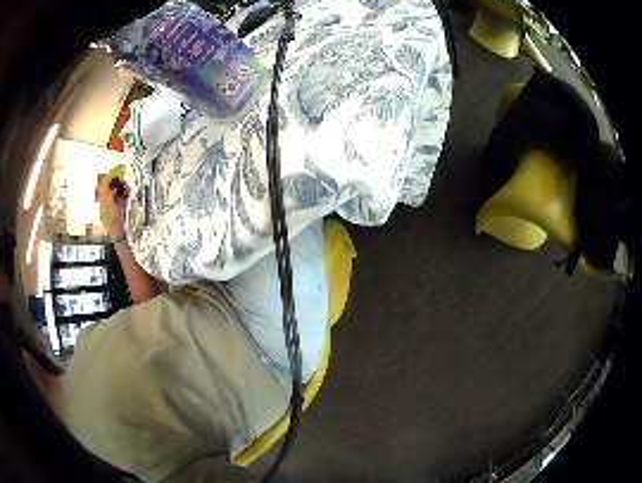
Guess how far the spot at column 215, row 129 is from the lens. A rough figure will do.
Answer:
approx. 17 cm
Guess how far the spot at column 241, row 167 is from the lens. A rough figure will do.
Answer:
approx. 15 cm
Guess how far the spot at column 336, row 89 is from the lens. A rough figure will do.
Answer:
approx. 12 cm
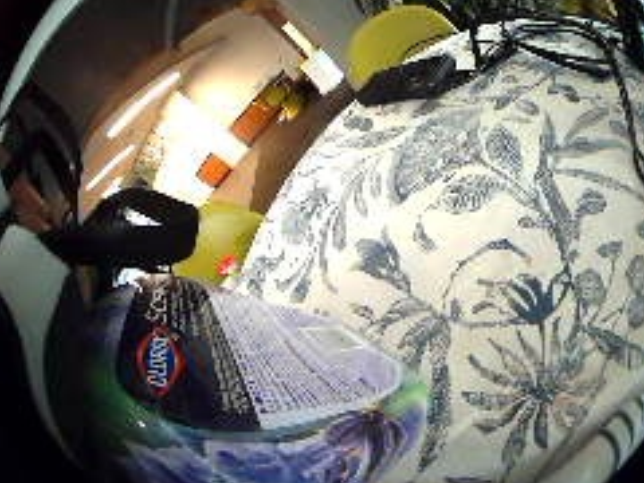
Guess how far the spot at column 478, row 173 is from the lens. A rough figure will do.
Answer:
approx. 11 cm
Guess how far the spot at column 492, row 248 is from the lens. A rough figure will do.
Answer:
approx. 9 cm
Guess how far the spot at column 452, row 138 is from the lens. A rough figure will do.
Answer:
approx. 14 cm
